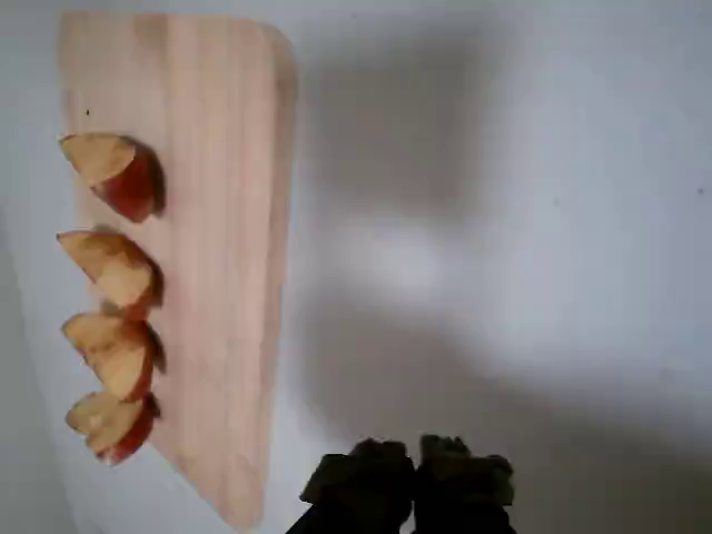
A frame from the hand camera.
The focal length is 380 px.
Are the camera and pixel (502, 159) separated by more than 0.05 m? yes
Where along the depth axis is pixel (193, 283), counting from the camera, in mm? 133 mm
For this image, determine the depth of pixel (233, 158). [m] 0.104 m
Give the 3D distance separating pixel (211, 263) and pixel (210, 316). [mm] 21 mm
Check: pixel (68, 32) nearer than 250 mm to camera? yes
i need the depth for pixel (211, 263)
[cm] 12.4 cm
